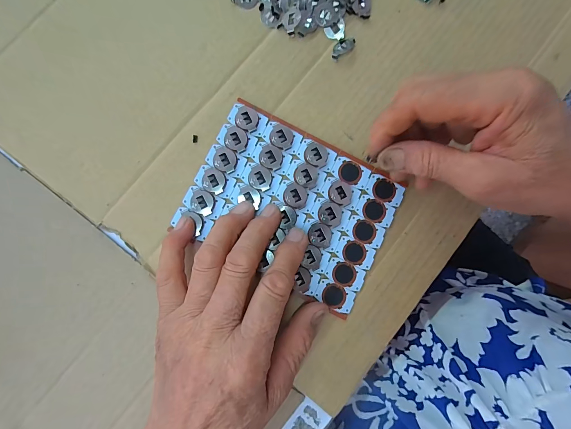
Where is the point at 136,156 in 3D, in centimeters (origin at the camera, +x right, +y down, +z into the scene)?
(-11.5, -4.5, 21.9)

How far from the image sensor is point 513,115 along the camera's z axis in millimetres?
140

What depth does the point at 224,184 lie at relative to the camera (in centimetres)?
21.5

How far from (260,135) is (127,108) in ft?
0.350

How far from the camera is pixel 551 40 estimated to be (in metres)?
0.246

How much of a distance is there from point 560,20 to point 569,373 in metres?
0.284

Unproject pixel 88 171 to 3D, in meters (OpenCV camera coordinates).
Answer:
(-0.149, -0.032, 0.214)

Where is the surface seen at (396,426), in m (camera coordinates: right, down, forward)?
(0.080, 0.153, 0.205)

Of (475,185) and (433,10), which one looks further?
(433,10)

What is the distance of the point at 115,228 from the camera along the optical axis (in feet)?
0.695

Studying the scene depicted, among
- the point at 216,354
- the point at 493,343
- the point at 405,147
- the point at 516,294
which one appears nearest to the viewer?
the point at 216,354

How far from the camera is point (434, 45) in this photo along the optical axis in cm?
23.8

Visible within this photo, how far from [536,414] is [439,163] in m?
0.155

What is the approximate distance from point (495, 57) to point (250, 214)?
24.6cm

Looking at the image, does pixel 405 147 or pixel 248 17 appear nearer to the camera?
pixel 405 147

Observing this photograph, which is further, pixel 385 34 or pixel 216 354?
pixel 385 34

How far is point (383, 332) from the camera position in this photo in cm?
21.8

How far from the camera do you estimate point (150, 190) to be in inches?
8.50

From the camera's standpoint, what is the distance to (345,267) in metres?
0.217

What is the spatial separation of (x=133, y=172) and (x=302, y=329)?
0.171 metres

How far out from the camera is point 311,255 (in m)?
0.213

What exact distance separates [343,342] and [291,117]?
178 millimetres

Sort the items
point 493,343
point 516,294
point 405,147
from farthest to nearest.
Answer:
point 516,294 > point 493,343 > point 405,147
